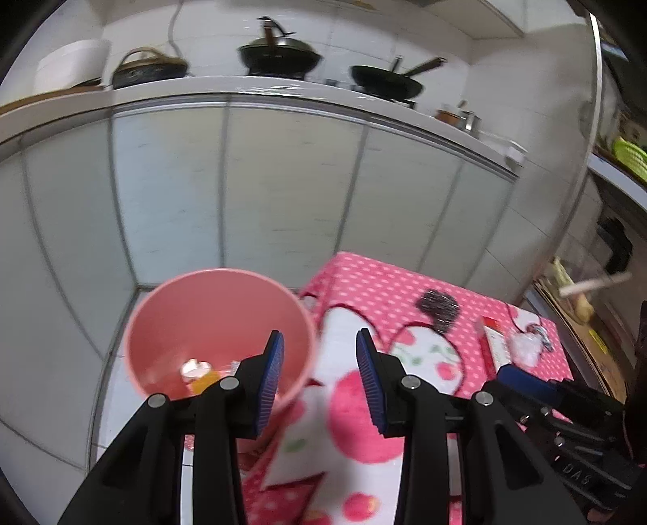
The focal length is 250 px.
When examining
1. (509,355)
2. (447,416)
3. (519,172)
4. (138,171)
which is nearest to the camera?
(447,416)

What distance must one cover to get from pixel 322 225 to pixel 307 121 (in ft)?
1.123

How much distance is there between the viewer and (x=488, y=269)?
3.369 ft

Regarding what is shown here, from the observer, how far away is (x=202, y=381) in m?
0.336

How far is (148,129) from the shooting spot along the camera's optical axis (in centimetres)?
48.2

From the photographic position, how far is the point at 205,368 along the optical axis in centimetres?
35.7

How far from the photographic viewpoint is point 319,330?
31.9cm

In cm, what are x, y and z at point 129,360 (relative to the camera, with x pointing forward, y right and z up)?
(18.7, -19.6, -8.7)

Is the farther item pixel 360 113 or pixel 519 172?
pixel 519 172

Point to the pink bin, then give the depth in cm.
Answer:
(218, 319), 35.9 cm

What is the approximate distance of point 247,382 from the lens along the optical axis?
0.082 metres

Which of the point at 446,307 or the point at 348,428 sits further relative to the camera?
the point at 446,307

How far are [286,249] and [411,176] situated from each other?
0.494 meters

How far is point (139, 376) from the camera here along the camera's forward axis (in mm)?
191

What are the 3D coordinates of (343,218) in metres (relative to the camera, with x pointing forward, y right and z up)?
(0.806, 0.070, 0.186)

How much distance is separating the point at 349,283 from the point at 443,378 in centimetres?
18.6

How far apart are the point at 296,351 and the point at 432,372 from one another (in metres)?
0.172

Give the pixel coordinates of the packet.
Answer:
(495,347)

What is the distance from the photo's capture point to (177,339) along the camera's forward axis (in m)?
0.321
